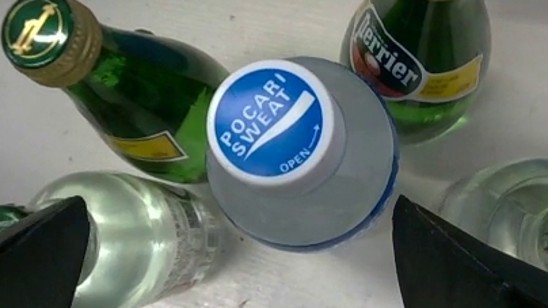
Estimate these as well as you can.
blue-capped plastic bottle pixel:
267,128
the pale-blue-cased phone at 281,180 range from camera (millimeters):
No pale-blue-cased phone in this image.
